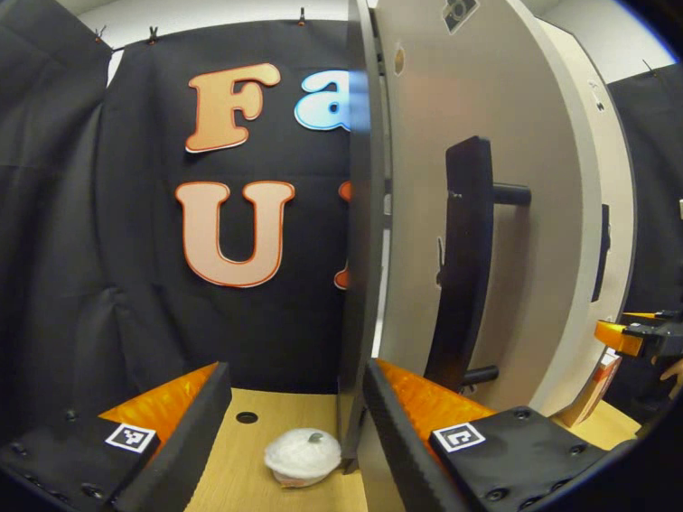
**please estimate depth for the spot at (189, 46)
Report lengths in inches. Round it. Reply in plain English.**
The spot at (189, 46) has a depth from the camera of 23 in.

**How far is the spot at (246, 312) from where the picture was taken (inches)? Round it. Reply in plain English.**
As far as I can tell, the spot at (246, 312) is 28 in from the camera.

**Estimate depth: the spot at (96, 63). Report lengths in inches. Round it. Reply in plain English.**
From the lens, the spot at (96, 63) is about 17 in away.

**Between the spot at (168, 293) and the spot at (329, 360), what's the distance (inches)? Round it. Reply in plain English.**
Taking depth into account, the spot at (168, 293) and the spot at (329, 360) are 19 in apart.

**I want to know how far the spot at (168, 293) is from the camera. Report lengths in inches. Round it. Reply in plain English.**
The depth of the spot at (168, 293) is 27 in.

